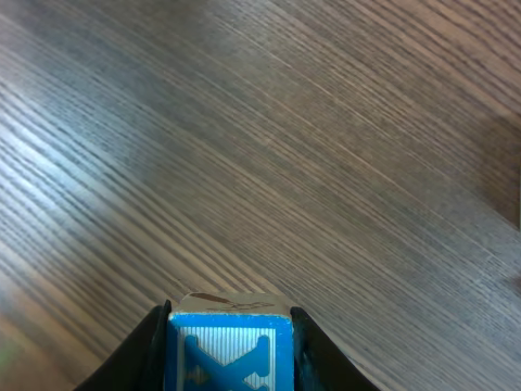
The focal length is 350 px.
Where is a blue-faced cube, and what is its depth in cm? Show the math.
Pixel: (229, 341)
Opposite edges: (167, 342), (292, 342)
Span in the image = 292 - 167 = 125 px
Physical span ≈ 2.8 cm
Distance = focal length × physical span / span in the image = 350 × 2.8 / 125 = 7.8 cm
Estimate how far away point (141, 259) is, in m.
0.191
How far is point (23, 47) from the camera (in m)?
0.171
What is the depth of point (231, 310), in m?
0.083
